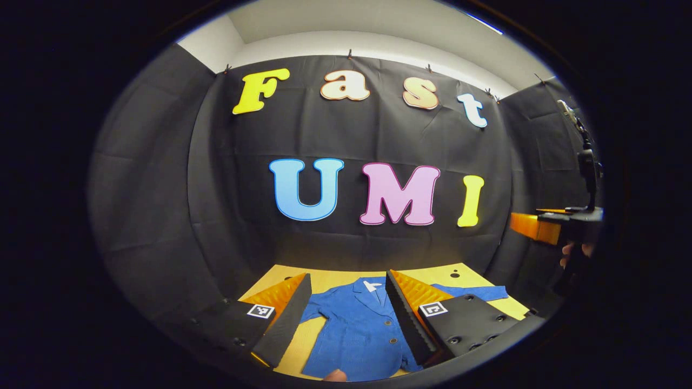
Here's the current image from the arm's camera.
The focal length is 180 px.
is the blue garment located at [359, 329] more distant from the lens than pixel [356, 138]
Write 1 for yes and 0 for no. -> 0
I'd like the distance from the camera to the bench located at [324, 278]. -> 75 cm
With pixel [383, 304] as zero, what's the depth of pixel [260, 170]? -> 22 cm
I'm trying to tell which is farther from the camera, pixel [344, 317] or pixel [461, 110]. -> Pixel [461, 110]
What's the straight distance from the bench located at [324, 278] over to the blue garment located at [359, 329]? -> 41 cm
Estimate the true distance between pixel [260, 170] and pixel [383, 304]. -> 85 cm
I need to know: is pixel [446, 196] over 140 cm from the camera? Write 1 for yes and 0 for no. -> 0
